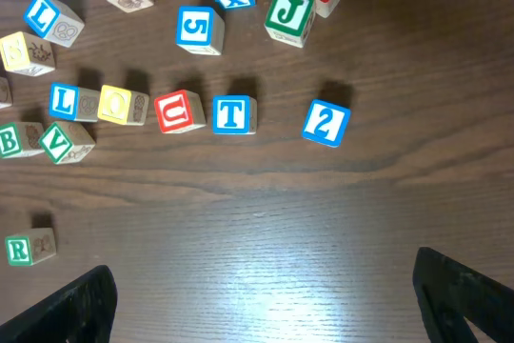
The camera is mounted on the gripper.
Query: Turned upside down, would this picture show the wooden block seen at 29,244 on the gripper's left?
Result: no
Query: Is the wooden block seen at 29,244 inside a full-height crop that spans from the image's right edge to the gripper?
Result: no
